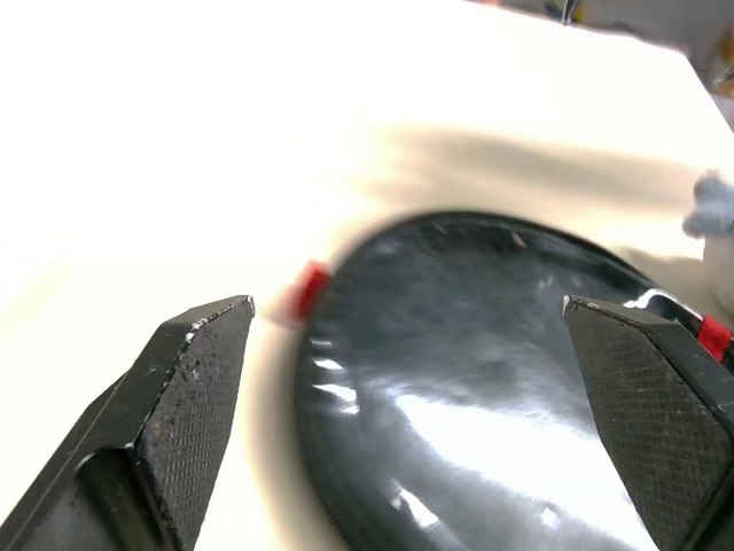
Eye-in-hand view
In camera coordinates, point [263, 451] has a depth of 14.1 centimeters.
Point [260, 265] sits 19.3 centimeters from the camera.
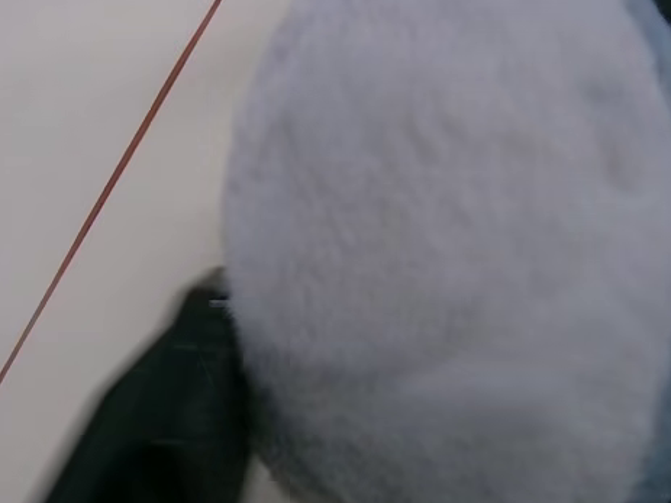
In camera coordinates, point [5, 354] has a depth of 13.9 centimeters.
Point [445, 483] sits 5.7 centimeters from the camera.
